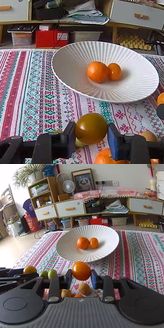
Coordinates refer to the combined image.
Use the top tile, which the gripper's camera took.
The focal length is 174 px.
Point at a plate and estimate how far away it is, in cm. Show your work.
Position in the image: (68, 64)
Edges: (51, 63), (159, 80)
Size in the image = sqrt((159 - 51)^2 + (80 - 63)^2) = 109 px
Actual size: about 17.4 cm
Distance = focal length * actual size / size in the image = 174 * 17.4 / 109 = 27.8 cm
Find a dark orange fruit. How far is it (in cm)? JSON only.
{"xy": [91, 127], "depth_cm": 12.4}
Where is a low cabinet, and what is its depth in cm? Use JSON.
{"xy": [2, 8], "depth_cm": 76.6}
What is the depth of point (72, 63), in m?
0.30
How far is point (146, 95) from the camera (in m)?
0.23
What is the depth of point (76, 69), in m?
0.29
